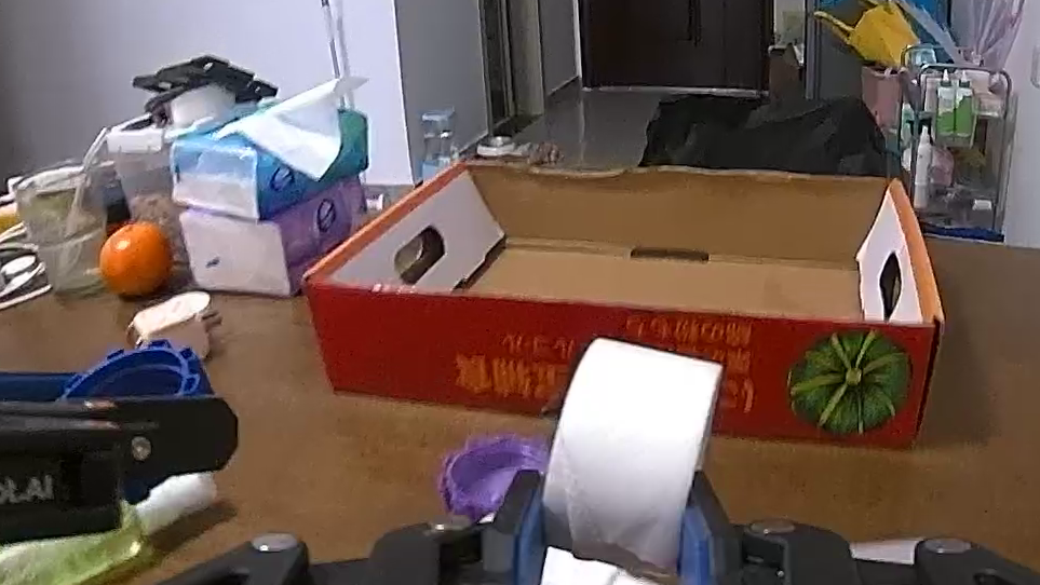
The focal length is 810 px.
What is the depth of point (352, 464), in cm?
38.7
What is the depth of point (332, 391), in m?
0.45
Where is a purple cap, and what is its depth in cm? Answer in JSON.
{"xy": [478, 474], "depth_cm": 35.8}
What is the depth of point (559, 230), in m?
0.62
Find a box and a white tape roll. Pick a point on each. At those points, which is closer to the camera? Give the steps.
Box: pixel (539, 264), depth ≈ 60.6 cm
White tape roll: pixel (635, 420), depth ≈ 13.1 cm
Depths: 13.1 < 60.6
Closer to the camera: white tape roll
